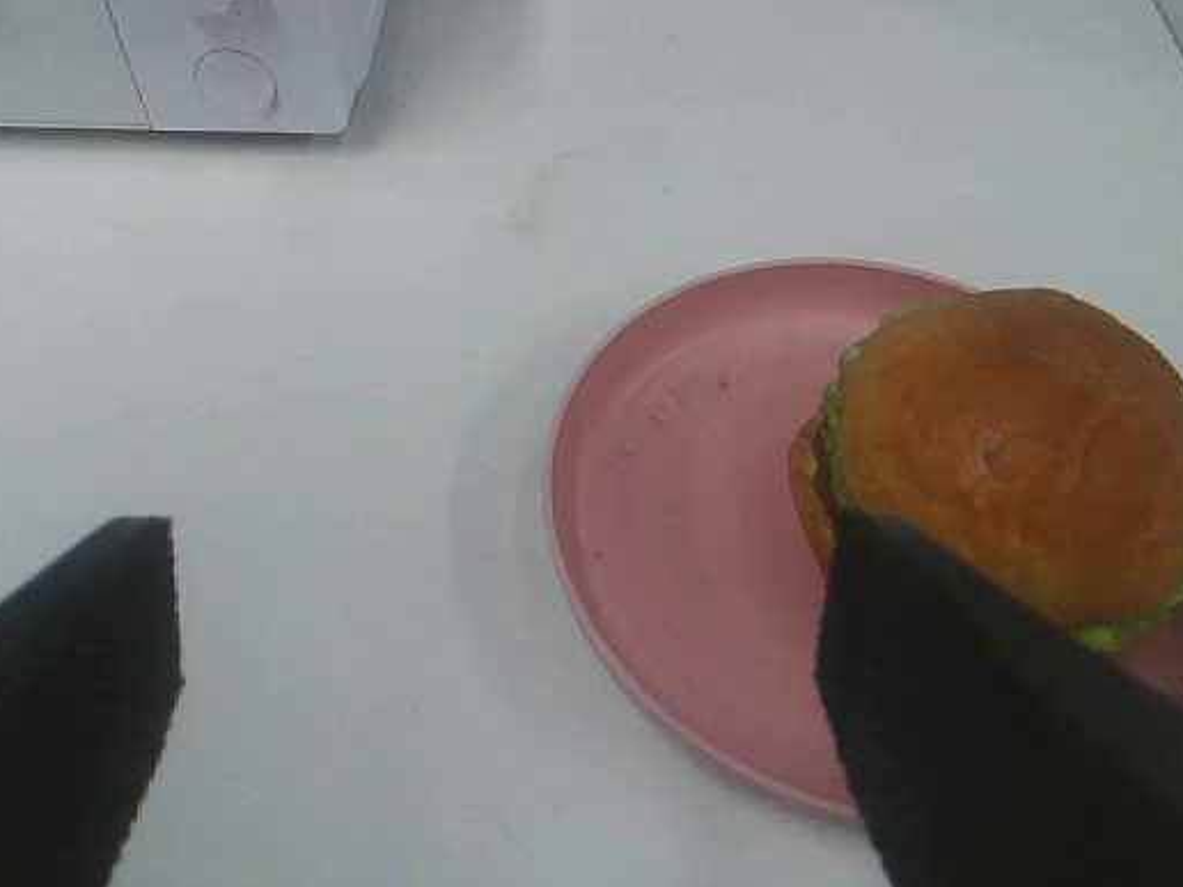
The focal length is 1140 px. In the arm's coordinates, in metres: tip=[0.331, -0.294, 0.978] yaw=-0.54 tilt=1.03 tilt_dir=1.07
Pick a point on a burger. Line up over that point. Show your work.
Burger: pixel (1025, 418)
Spot straight below the gripper: below the image
Offset right in the image: about 0.136 m
Offset up in the image: about 0.113 m
Image right, in the arm's axes = (cos(yaw), sin(yaw)) = (cos(-0.54), sin(-0.54)) = (0.858, -0.514)
Image up, in the arm's axes = (-sin(yaw), cos(yaw)) = (0.514, 0.858)
Move = offset right * image right + offset up * image up = 0.136 * (0.858, -0.514) + 0.113 * (0.514, 0.858) = (0.175, 0.027) m
Goal = tip + move = (0.331, -0.294) + (0.175, 0.027) = (0.506, -0.267) m
Distance to move = sqrt(0.175^2 + 0.027^2) = 0.177 m
Lined up before the move (within 0.02 m)? 0.177 >= 0.02, so no
